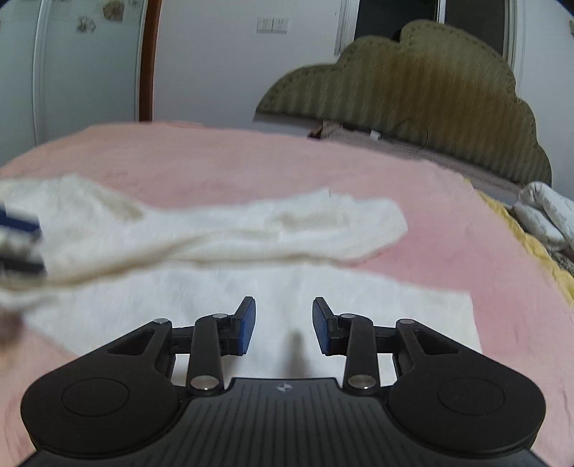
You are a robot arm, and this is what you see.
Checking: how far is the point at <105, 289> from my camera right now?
22.6 cm
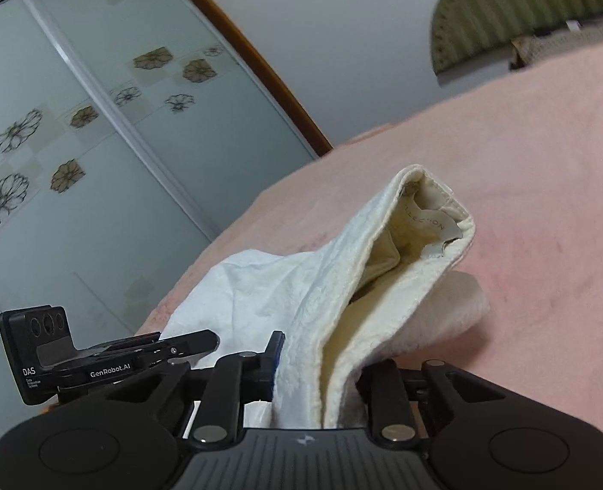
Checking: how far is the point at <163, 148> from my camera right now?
118.4 cm
